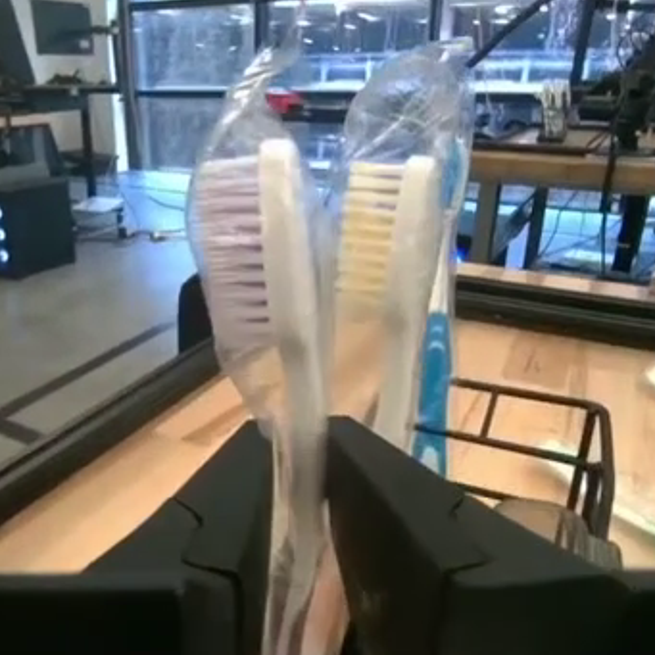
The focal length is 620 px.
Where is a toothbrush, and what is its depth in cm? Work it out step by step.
Position in the image: (252, 233)
Edges: (242, 159), (307, 615)
Span in pixels = √((307 - 242)² + (615 - 159)²) = 461 px
Physical span ≈ 7.4 cm
Depth = focal length · physical span / span in pixels = 620 · 7.4 / 461 = 10.0 cm
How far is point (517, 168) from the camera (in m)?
1.631
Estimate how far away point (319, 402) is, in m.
0.093
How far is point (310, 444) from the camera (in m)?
0.094
